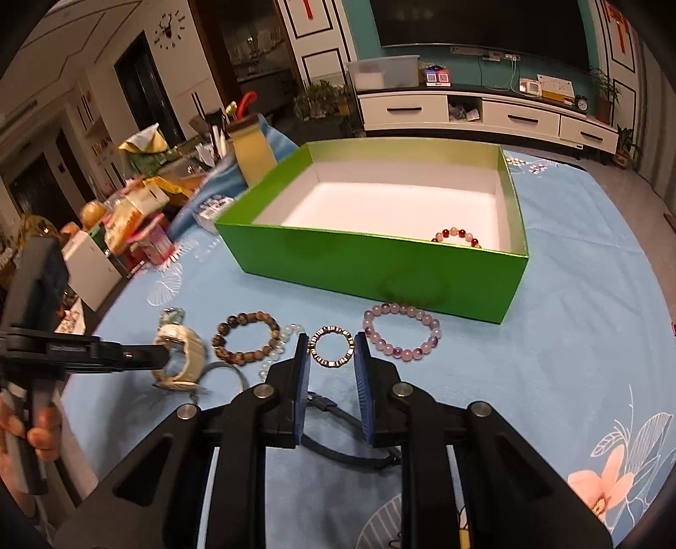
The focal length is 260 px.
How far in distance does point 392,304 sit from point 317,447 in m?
0.128

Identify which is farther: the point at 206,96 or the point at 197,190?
the point at 206,96

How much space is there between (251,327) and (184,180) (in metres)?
0.439

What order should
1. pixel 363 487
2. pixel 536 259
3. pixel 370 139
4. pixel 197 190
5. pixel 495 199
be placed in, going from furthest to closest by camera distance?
1. pixel 197 190
2. pixel 370 139
3. pixel 495 199
4. pixel 536 259
5. pixel 363 487

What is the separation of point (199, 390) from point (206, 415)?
15.9 centimetres

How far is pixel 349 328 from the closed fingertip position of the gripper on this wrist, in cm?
8.1

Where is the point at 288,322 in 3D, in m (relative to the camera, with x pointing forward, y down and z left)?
(0.229, 0.043, 0.040)

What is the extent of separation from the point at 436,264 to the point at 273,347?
14.4 centimetres

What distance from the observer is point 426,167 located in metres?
0.304

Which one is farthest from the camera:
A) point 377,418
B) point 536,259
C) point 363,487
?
point 536,259

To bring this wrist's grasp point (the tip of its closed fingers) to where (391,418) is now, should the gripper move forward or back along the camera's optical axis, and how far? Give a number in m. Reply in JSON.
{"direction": "back", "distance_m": 0.061}

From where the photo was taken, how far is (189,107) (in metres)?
2.133

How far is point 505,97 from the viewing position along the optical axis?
108.0 centimetres

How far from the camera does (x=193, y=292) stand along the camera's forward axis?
0.957 ft

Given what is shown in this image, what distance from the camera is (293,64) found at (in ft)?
5.258

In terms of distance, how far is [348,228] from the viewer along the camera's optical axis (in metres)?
0.301

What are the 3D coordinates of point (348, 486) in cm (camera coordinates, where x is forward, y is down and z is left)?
(12.4, 13.4, -0.9)

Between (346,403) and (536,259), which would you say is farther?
(536,259)

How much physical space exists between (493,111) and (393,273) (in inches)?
69.63

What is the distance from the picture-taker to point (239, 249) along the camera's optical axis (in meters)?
0.257

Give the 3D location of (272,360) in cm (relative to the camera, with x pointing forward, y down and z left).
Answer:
(20.4, 7.0, 5.1)

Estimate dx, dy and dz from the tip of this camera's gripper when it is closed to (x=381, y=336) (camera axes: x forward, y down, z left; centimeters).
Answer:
(6.8, 1.2, -3.6)

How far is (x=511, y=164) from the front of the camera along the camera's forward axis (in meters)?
0.342

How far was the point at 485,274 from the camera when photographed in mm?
148

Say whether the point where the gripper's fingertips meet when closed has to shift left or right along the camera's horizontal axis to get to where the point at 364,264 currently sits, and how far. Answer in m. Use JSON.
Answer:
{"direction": "right", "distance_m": 0.022}

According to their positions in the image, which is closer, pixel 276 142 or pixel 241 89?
pixel 276 142

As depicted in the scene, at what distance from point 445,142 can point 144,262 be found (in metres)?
0.517
